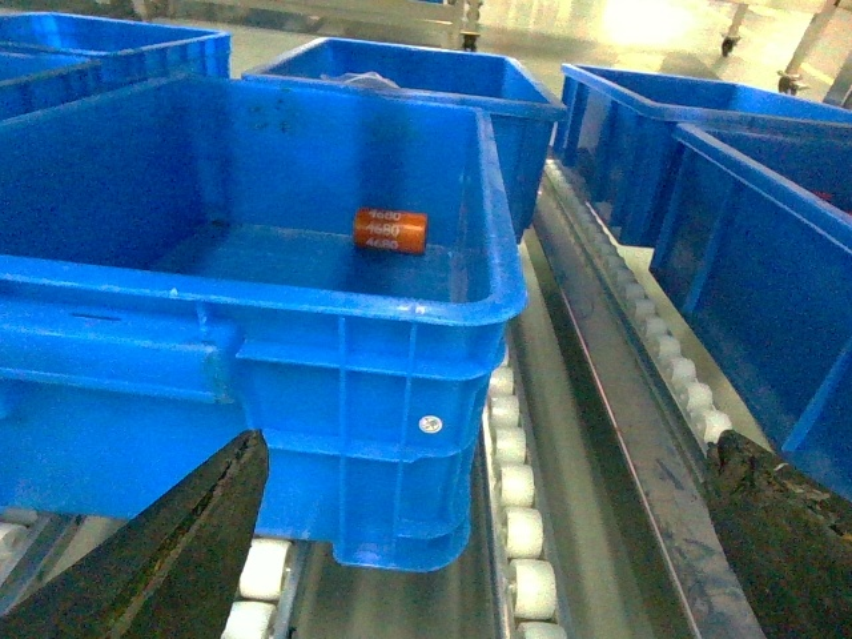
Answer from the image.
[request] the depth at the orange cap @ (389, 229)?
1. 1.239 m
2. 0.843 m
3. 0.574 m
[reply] 3. 0.574 m
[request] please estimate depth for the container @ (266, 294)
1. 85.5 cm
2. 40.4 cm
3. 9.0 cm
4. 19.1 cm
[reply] 4. 19.1 cm
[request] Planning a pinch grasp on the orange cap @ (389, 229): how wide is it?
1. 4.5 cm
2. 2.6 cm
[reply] 1. 4.5 cm
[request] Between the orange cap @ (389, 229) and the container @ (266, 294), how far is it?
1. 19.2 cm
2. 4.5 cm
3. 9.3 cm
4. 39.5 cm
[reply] 4. 39.5 cm
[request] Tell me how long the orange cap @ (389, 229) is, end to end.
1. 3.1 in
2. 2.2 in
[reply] 1. 3.1 in
